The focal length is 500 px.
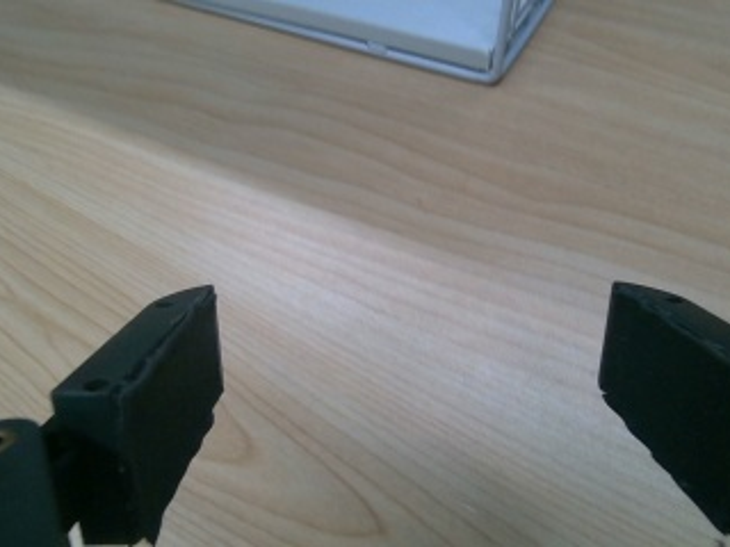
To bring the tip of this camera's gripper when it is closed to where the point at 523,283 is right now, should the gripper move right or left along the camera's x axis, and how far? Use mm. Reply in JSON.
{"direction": "right", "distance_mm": 43}

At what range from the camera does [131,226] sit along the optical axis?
0.188 metres

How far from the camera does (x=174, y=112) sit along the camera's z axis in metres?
0.225

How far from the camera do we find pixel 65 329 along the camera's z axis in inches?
6.48

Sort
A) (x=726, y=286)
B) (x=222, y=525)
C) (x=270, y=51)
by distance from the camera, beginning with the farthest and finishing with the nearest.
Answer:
1. (x=270, y=51)
2. (x=726, y=286)
3. (x=222, y=525)

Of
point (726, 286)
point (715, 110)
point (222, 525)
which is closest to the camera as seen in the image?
point (222, 525)

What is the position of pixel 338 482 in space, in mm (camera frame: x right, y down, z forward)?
(-7, 56, 132)

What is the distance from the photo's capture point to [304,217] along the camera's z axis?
0.185m

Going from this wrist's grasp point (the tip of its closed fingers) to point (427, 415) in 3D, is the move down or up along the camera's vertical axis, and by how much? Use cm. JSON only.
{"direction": "down", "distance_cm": 3.4}

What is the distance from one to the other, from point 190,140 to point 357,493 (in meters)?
0.160

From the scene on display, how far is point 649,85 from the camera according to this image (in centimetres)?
21.7

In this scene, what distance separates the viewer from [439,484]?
0.426 feet

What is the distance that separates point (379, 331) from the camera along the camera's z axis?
157mm

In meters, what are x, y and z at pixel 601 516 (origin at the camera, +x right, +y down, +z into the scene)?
(0.059, 0.061, 0.123)

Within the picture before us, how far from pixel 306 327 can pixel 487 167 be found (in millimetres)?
95

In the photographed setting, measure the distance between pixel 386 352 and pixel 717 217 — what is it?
0.421 feet

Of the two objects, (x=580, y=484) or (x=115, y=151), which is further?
(x=115, y=151)

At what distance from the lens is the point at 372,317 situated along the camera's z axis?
15.9 centimetres

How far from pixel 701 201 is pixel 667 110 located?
0.052m

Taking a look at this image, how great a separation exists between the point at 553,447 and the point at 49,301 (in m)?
0.169

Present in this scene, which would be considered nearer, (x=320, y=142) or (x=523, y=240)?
(x=523, y=240)

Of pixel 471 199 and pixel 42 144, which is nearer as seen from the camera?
pixel 471 199

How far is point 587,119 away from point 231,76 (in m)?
0.164

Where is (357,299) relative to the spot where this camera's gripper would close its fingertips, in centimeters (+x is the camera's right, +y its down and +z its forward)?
(-1.2, 0.2, 5.1)

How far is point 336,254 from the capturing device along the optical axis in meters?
0.174

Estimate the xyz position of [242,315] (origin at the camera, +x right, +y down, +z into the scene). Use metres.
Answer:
(-0.040, 0.014, 0.163)

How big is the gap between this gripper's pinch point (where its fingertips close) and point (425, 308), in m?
0.049
